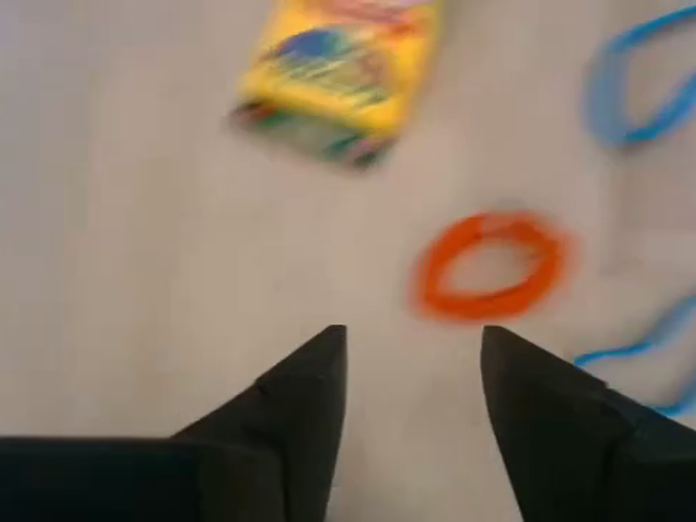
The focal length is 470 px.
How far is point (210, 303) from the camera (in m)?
0.21
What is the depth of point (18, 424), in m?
0.22
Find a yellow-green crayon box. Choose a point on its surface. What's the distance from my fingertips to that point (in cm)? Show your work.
Where the fingertips would meet: pixel (412, 347), depth ≈ 11.0 cm
Yellow-green crayon box: pixel (338, 71), depth ≈ 20.0 cm
Ahead = object depth - fingertip depth = 20.0 - 11.0 = 9.0 cm
Right of the fingertips ≈ -2.3 cm
Down from the fingertips ≈ -10.2 cm
Total distance = √(ahead² + right² + down²) = √(9.0² + (-2.3)² + (-10.2)²) = 13.8 cm
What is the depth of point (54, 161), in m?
0.23
